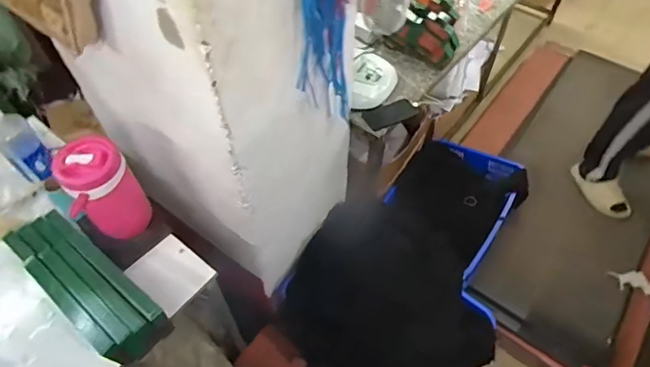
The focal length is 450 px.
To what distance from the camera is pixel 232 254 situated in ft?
4.792

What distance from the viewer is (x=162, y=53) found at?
103.4 centimetres

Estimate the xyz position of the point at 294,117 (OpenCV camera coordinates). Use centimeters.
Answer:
(-7.4, -15.9, 109.7)

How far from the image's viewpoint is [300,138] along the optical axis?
46.45 inches

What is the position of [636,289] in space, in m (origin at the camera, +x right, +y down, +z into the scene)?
(1.108, 0.375, 1.633)

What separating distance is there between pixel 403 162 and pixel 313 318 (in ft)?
2.261

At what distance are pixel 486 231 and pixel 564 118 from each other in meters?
0.950

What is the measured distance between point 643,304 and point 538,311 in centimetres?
33.8

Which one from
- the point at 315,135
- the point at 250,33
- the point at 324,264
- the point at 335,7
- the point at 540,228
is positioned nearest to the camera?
the point at 250,33

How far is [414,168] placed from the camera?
6.218 feet

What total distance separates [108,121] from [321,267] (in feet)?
2.685

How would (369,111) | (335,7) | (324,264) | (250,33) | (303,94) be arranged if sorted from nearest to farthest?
(250,33) < (335,7) < (303,94) < (369,111) < (324,264)

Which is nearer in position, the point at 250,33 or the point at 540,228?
the point at 250,33

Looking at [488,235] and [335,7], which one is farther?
[488,235]

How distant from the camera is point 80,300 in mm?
998

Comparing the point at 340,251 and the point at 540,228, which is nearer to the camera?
the point at 340,251

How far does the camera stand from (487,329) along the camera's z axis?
139.3 cm

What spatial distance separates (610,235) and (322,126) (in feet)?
4.446

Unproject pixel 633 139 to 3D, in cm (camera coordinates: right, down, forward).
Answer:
(111.0, -15.7, 164.7)

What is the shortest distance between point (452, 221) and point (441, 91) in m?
0.534

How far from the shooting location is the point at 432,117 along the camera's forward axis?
1912 millimetres

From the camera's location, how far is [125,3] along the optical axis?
2.963ft

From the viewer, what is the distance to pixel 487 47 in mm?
2005
